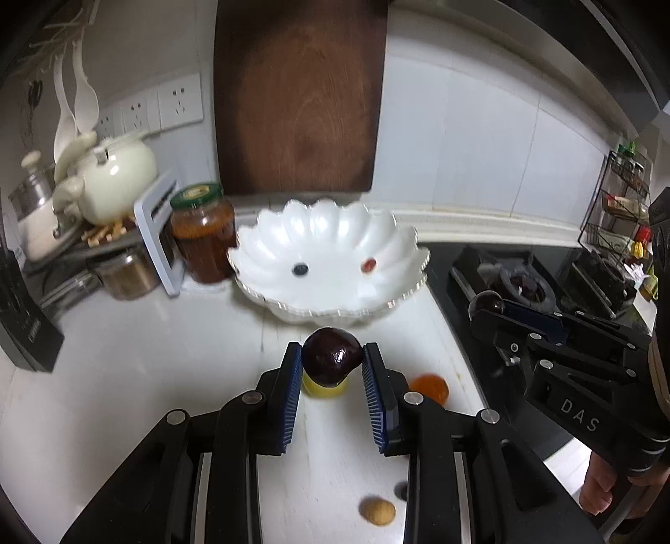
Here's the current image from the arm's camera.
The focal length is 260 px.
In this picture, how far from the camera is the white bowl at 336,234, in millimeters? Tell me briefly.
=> In this image, the depth of the white bowl at 336,234 is roughly 467 millimeters.
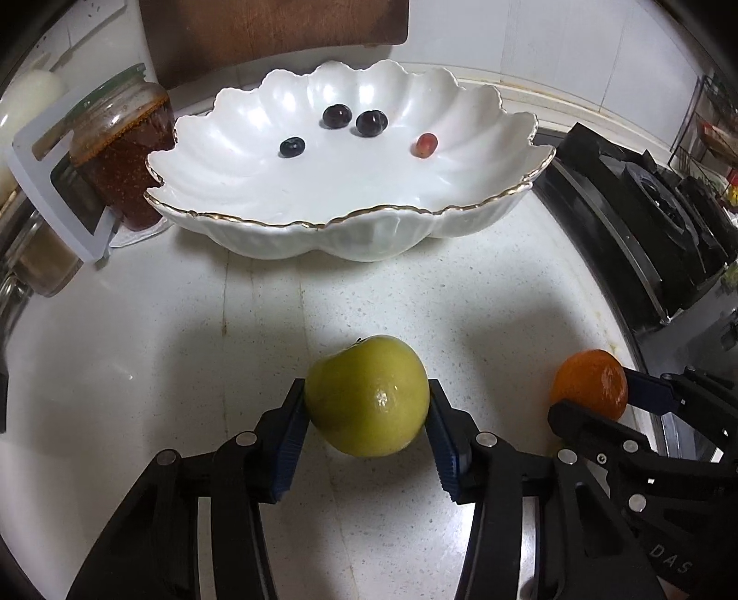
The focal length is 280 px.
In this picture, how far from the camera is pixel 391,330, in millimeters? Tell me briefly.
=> In this image, the depth of pixel 391,330 is roughly 147 millimeters.
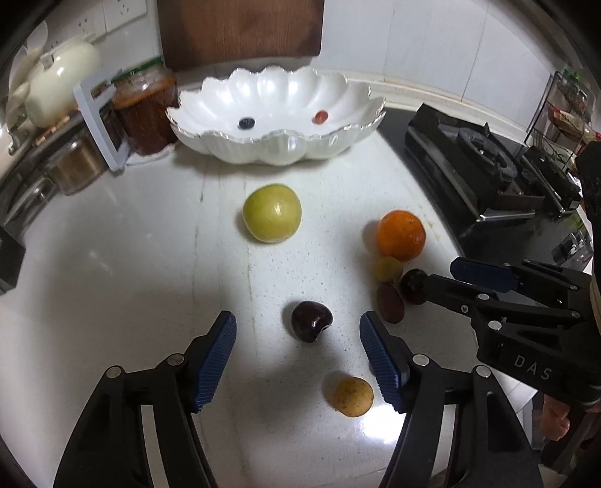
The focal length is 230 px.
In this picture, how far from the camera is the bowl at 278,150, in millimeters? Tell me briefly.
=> In this image, the depth of the bowl at 278,150 is roughly 192 millimeters.
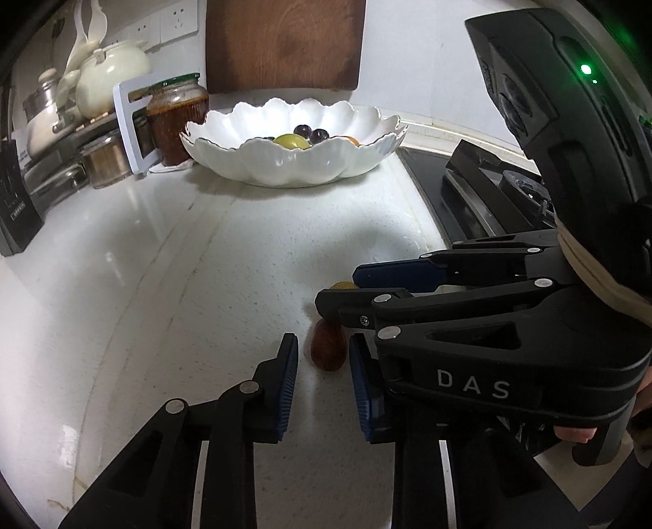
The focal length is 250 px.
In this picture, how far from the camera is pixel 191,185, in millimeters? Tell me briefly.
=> In this image, the depth of pixel 191,185 is roughly 271 millimeters.
